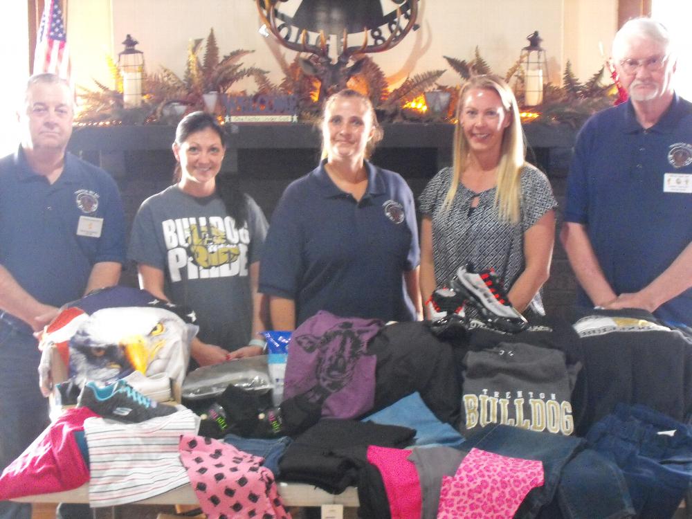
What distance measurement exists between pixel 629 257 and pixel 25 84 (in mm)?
2215

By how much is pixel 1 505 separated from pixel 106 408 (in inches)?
34.3

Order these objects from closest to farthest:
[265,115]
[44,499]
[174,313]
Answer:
[44,499] < [174,313] < [265,115]

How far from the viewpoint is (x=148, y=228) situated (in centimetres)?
295

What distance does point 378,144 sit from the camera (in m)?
4.24

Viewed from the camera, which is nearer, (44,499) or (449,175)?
(44,499)

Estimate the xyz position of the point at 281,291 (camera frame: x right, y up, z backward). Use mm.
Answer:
(-224, -112, -2814)

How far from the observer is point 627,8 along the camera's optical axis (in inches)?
182

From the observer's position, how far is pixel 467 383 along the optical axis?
88.5 inches

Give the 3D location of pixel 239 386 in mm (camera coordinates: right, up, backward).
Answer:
(-302, -361, -2287)

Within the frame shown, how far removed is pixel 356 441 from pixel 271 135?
8.03 feet

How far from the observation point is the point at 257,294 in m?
2.96

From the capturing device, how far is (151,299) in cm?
262

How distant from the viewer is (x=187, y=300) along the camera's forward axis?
9.71 ft

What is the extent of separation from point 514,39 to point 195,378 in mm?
3054

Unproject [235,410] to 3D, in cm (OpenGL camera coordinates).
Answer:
(-30, -41, -219)

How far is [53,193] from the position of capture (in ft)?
9.55

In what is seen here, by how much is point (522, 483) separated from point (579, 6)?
3.49m

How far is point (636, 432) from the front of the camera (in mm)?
2111

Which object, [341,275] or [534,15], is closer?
[341,275]

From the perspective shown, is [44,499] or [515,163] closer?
[44,499]

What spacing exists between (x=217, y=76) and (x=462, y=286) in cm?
235

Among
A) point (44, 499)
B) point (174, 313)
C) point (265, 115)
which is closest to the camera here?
point (44, 499)
